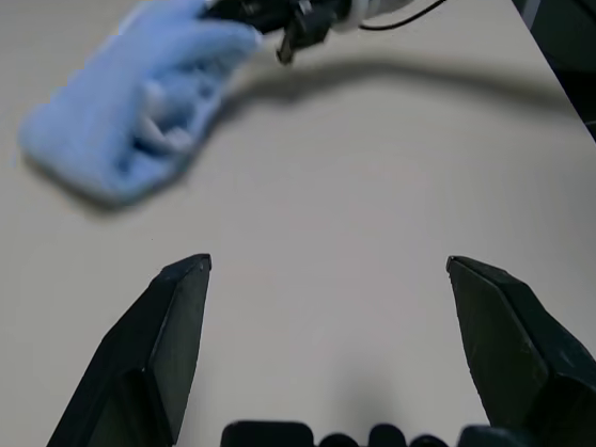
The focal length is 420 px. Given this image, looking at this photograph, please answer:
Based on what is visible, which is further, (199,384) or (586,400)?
(199,384)

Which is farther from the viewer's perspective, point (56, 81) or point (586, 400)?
point (56, 81)

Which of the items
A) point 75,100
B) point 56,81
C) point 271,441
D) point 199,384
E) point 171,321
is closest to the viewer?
point 271,441

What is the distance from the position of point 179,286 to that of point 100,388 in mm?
31

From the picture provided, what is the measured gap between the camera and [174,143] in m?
0.281

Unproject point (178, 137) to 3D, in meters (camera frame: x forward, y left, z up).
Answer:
(0.283, 0.081, 0.059)

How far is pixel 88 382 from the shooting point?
0.229 feet

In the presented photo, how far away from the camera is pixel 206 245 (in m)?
0.248

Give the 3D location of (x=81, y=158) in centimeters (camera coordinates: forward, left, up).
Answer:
(25.9, 13.6, 4.1)

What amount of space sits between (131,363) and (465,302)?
0.081m

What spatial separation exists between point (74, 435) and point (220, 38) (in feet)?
0.888

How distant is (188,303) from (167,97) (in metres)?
0.202

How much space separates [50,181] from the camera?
294 mm

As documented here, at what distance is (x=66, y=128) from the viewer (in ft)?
0.880

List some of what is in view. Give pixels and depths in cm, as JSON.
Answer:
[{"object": "towel", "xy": [129, 115], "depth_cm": 26.0}]

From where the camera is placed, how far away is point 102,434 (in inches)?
2.56

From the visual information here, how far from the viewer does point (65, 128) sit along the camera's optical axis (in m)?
0.268

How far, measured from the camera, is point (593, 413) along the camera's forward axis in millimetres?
69
